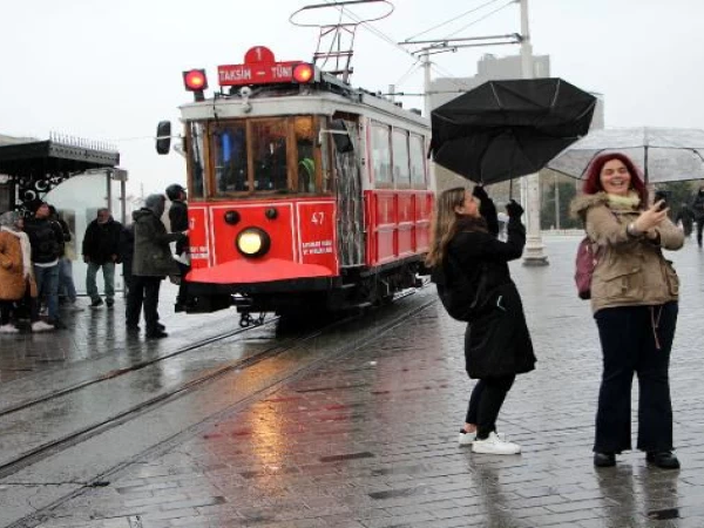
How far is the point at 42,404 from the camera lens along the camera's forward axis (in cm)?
1098

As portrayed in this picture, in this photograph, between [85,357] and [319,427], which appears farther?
[85,357]

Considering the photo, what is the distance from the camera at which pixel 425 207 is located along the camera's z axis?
20957 mm

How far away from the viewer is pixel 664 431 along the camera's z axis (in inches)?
275

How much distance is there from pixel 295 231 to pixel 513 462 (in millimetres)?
7950

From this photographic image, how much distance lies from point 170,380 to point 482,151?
4392mm

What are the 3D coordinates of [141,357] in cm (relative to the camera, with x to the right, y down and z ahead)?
(-242, 107, 1412)

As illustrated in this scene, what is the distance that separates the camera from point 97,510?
22.2ft

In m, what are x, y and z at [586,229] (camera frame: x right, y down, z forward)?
(1.36, -0.20, 7.06)

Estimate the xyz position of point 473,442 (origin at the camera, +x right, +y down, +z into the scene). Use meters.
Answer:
(0.77, 1.14, 7.76)

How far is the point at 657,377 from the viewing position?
701 centimetres

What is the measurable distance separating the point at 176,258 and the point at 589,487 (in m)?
11.7

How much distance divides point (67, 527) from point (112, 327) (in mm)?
11539

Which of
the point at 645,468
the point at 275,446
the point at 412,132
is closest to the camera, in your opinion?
the point at 645,468

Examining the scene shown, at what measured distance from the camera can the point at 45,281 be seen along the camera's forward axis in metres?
17.8

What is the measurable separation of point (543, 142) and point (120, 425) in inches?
156

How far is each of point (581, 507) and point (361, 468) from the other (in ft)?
5.43

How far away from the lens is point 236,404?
10.3 meters

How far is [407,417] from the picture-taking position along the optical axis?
9203 millimetres

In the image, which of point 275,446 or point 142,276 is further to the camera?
point 142,276

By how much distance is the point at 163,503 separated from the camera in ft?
22.5

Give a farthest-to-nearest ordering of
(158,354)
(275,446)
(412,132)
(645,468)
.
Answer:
(412,132) > (158,354) > (275,446) > (645,468)
